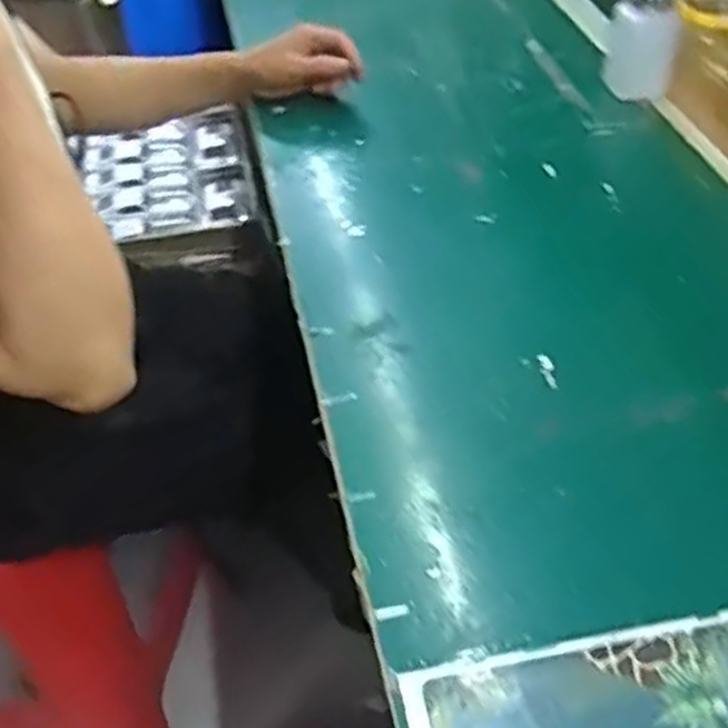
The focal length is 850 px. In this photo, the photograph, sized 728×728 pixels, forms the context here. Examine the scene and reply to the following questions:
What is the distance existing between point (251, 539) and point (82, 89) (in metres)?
0.653

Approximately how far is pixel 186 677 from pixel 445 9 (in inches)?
38.21

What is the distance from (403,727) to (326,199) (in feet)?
1.557

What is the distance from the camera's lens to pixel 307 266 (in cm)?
68.7

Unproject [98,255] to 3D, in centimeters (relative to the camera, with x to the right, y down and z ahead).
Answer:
(-15.9, -6.5, 52.0)

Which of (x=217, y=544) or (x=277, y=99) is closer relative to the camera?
(x=277, y=99)

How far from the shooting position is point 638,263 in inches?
26.37

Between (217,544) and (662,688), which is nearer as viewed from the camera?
(662,688)

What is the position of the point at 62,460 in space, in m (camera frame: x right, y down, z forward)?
(-0.269, 0.087, 0.766)

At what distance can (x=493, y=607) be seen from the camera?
0.459 meters

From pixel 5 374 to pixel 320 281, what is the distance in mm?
245

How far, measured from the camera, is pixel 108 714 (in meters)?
1.169

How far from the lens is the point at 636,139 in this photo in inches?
32.50

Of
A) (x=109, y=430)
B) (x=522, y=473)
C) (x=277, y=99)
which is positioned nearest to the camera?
(x=522, y=473)

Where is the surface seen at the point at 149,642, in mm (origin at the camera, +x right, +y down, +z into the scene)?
(-305, 398, 1204)

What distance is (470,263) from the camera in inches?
27.15

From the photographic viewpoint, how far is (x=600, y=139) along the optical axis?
32.30 inches

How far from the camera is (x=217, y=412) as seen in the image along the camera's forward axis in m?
0.820

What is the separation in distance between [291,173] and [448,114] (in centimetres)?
18.9

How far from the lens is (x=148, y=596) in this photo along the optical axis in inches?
47.95

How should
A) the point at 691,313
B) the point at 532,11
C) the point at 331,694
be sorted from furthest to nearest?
the point at 331,694 → the point at 532,11 → the point at 691,313

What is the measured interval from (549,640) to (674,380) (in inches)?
8.96

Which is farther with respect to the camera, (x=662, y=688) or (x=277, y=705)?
(x=277, y=705)
